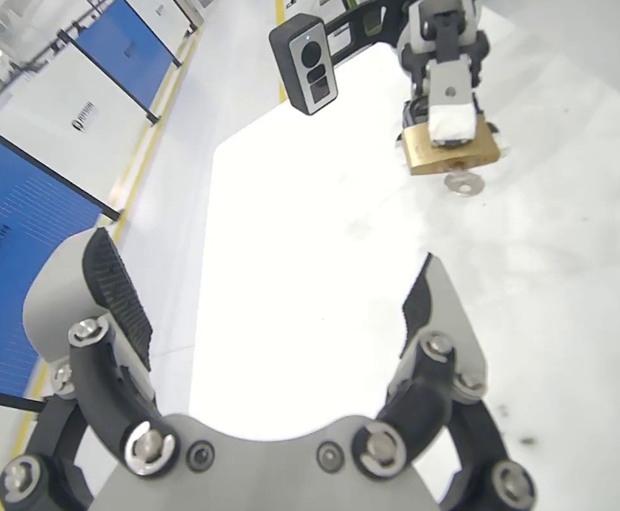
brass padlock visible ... Yes.
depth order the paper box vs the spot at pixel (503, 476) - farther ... Not visible.
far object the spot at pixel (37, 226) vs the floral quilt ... Floral quilt not visible.
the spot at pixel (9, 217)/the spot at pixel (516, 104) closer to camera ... The spot at pixel (516, 104).
